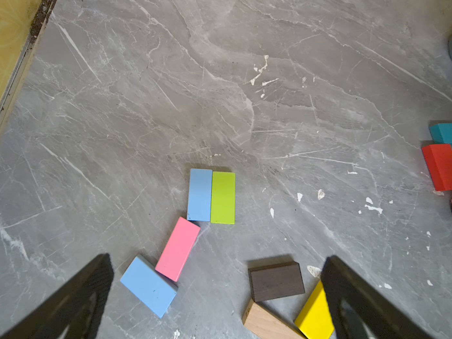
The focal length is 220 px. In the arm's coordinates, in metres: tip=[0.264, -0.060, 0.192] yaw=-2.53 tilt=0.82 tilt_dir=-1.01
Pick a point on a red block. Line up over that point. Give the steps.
Red block: at (445, 172)
Going straight down, the gripper lands at: (205, 241)
Error right in the picture ≈ 0.330 m
Error up in the picture ≈ 0.081 m
Picture right, in the arm's axes = (cos(yaw), sin(yaw)) = (cos(-2.53), sin(-2.53)) = (-0.819, -0.574)
Picture up, in the arm's axes = (-sin(yaw), cos(yaw)) = (0.574, -0.819)
Move = error right × picture right + error up × picture up = 0.330 × (-0.819, -0.574) + 0.081 × (0.574, -0.819) = (-0.224, -0.256) m
New position = tip + move = (0.264, -0.060) + (-0.224, -0.256) = (0.040, -0.316) m
Distance to move = √((-0.224)² + (-0.256)²) = 0.340 m
Lined up before moving (within 0.02 m)? 0.340 ≥ 0.02, so no
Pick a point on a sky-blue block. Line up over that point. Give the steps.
Sky-blue block: at (147, 284)
Going straight down, the gripper lands at: (205, 241)
Error right in the picture ≈ -0.064 m
Error up in the picture ≈ -0.041 m
Picture right, in the arm's axes = (cos(yaw), sin(yaw)) = (cos(-2.53), sin(-2.53)) = (-0.819, -0.574)
Picture up, in the arm's axes = (-sin(yaw), cos(yaw)) = (0.574, -0.819)
Move = error right × picture right + error up × picture up = -0.064 × (-0.819, -0.574) + (-0.041) × (0.574, -0.819) = (0.029, 0.070) m
New position = tip + move = (0.264, -0.060) + (0.029, 0.070) = (0.293, 0.010) m
Distance to move = √(0.029² + 0.070²) = 0.076 m
Lined up before moving (within 0.02 m)? 0.076 ≥ 0.02, so no
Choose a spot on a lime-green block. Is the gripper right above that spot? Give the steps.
Lime-green block: at (223, 179)
Going straight down, the gripper lands at: (205, 241)
Error right in the picture ≈ 0.023 m
Error up in the picture ≈ 0.071 m
Picture right, in the arm's axes = (cos(yaw), sin(yaw)) = (cos(-2.53), sin(-2.53)) = (-0.819, -0.574)
Picture up, in the arm's axes = (-sin(yaw), cos(yaw)) = (0.574, -0.819)
Move = error right × picture right + error up × picture up = 0.023 × (-0.819, -0.574) + 0.071 × (0.574, -0.819) = (0.022, -0.071) m
New position = tip + move = (0.264, -0.060) + (0.022, -0.071) = (0.286, -0.131) m
Distance to move = √(0.022² + (-0.071)²) = 0.074 m
Lined up (within 0.02 m)? 0.074 ≥ 0.02, so no
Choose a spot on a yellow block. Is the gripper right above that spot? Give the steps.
Yellow block: at (313, 321)
Going straight down, the gripper lands at: (205, 241)
Error right in the picture ≈ 0.119 m
Error up in the picture ≈ -0.075 m
Picture right, in the arm's axes = (cos(yaw), sin(yaw)) = (cos(-2.53), sin(-2.53)) = (-0.819, -0.574)
Picture up, in the arm's axes = (-sin(yaw), cos(yaw)) = (0.574, -0.819)
Move = error right × picture right + error up × picture up = 0.119 × (-0.819, -0.574) + (-0.075) × (0.574, -0.819) = (-0.141, -0.007) m
New position = tip + move = (0.264, -0.060) + (-0.141, -0.007) = (0.123, -0.067) m
Distance to move = √((-0.141)² + (-0.007)²) = 0.141 m
Lined up (within 0.02 m)? 0.141 ≥ 0.02, so no
